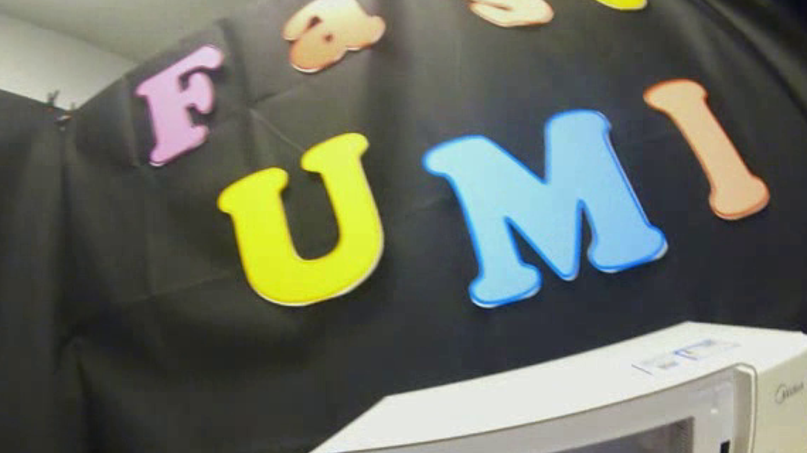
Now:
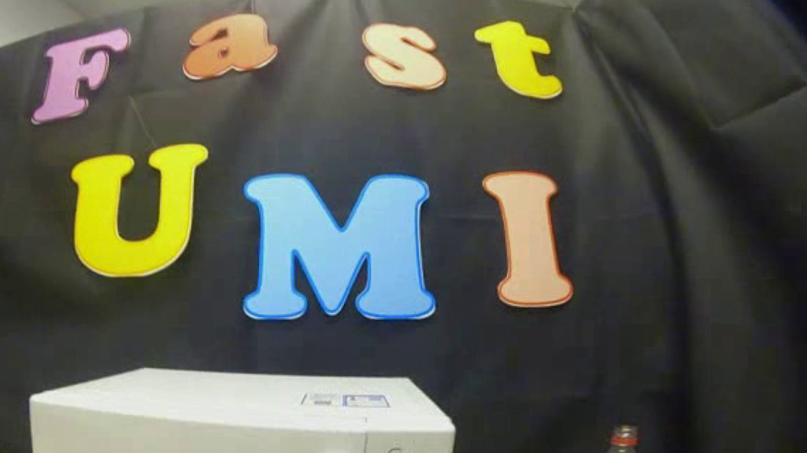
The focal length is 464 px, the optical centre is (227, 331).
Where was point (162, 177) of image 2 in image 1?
[324, 180]
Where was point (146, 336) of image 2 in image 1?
[367, 361]
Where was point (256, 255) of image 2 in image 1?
[467, 234]
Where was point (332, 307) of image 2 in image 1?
[567, 271]
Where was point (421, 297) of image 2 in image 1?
[650, 234]
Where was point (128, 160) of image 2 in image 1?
[278, 173]
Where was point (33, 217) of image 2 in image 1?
[191, 263]
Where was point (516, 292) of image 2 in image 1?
[725, 204]
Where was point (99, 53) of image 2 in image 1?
[195, 75]
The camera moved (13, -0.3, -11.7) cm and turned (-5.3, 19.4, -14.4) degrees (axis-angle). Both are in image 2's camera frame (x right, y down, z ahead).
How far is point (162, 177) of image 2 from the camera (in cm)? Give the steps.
In image 1: (324, 180)
Lens distortion: too large to triangulate
Depth ≈ 88.6 cm
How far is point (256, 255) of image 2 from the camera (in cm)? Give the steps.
In image 1: (467, 234)
Lens distortion: too large to triangulate
Depth ≈ 81.9 cm
